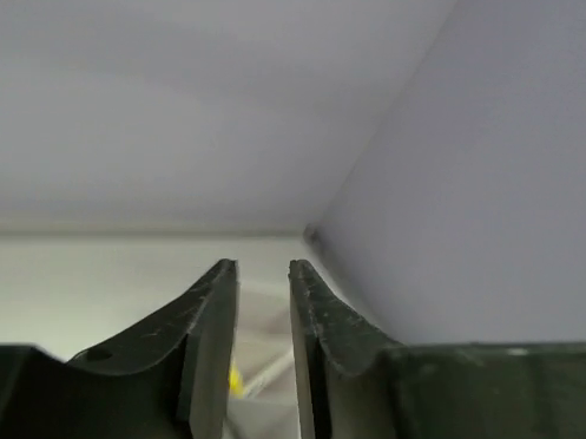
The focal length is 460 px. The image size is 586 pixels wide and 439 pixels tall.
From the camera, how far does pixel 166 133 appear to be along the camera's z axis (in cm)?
60.7

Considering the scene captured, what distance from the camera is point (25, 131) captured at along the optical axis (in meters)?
0.510

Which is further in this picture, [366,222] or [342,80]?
[366,222]

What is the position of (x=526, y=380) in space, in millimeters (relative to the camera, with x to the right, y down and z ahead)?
(16, 11, 33)

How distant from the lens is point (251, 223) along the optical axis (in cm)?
81.1

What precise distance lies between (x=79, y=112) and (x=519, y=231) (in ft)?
1.859

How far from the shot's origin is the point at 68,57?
478mm

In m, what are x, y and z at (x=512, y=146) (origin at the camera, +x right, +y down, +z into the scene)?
(0.290, -0.096, 0.615)

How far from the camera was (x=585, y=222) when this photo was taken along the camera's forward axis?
1.794ft

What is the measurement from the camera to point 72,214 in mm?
621

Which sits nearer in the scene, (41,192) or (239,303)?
(239,303)

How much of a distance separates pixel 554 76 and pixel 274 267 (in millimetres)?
463

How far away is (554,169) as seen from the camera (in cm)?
57.3

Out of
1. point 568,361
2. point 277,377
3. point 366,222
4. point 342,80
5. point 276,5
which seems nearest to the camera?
point 568,361

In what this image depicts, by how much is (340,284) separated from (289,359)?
0.349m

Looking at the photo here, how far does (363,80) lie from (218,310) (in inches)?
25.64

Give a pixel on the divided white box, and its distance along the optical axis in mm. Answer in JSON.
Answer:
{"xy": [258, 437], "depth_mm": 451}

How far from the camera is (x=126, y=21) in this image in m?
0.481
